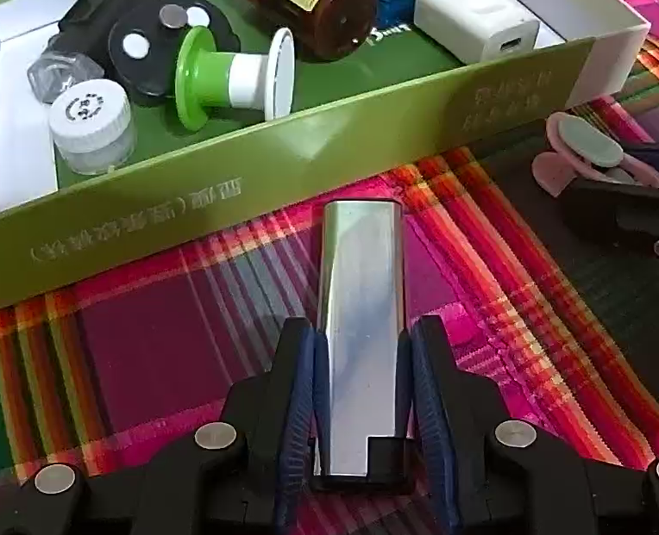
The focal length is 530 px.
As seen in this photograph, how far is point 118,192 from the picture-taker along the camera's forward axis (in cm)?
11.7

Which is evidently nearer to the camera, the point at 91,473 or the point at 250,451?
the point at 250,451

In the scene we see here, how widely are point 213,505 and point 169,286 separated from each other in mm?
79

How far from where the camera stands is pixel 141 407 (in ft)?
0.400

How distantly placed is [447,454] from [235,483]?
0.032m

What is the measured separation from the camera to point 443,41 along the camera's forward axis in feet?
0.608

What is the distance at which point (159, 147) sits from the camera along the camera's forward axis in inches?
6.34

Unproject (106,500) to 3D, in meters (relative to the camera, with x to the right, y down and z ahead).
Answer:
(-0.034, 0.036, 0.070)

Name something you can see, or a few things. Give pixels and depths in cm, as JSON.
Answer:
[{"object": "green spool", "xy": [229, 81], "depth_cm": 14.5}, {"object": "silver bar", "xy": [360, 301], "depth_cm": 12.5}, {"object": "green-and-white box", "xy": [273, 163], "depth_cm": 13.2}]

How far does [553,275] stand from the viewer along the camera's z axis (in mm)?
143

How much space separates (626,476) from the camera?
0.069 meters

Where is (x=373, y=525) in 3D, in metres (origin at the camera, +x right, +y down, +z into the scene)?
(0.009, 0.059, 0.110)

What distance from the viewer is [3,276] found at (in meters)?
0.121

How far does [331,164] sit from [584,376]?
0.295ft

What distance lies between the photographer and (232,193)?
0.445ft

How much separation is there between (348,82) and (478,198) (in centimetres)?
6.3

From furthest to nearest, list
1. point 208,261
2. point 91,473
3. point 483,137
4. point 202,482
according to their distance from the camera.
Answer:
point 483,137 → point 208,261 → point 91,473 → point 202,482

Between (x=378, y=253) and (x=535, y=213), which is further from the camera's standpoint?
(x=535, y=213)
